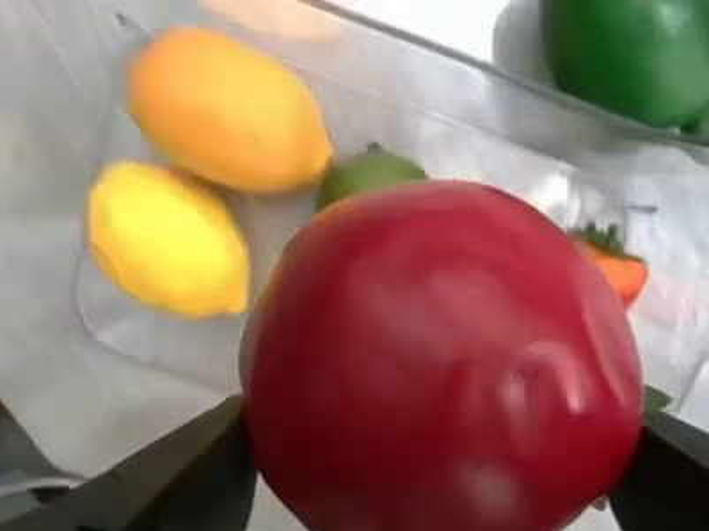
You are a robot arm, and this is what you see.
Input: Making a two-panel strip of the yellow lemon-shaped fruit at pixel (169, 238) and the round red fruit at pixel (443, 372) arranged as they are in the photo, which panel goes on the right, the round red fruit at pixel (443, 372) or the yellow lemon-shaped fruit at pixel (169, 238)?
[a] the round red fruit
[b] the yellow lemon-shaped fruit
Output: [a] the round red fruit
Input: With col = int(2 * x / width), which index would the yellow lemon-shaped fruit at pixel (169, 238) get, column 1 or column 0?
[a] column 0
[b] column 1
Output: [a] column 0
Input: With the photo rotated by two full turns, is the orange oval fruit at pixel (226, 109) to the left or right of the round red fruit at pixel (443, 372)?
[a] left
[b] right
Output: [a] left
